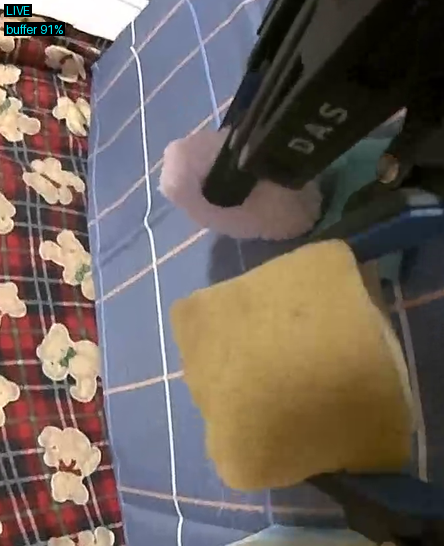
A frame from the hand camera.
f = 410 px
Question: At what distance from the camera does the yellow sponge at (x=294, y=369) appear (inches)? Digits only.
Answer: 3.8

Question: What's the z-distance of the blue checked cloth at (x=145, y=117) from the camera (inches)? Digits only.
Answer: 14.5

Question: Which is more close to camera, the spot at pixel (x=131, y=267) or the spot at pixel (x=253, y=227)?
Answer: spot at pixel (x=253, y=227)

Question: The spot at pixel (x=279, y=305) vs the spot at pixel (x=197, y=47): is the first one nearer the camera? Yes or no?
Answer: Yes

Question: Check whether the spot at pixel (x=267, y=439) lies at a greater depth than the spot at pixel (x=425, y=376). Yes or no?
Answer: No

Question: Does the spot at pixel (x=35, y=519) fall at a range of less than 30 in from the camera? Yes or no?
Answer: Yes

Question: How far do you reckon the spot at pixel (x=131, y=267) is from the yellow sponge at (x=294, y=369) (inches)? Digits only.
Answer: 10.4

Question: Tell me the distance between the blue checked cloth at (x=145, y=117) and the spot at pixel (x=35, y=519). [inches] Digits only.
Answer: 14.8

